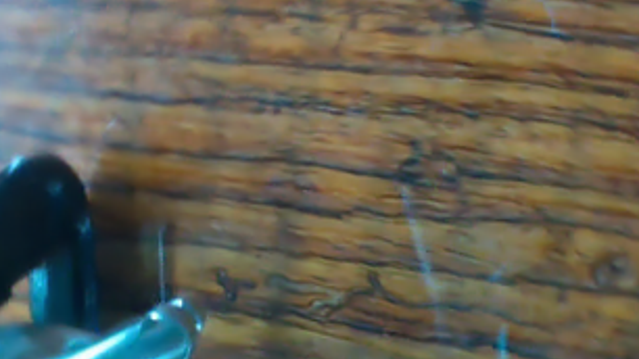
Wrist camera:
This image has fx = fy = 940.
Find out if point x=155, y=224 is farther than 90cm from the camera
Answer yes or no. No
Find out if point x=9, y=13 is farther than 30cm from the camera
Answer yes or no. Yes
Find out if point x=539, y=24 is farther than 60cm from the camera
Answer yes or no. No
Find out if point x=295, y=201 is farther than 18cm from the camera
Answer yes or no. Yes
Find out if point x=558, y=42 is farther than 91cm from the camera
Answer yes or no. No
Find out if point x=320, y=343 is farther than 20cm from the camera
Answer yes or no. Yes
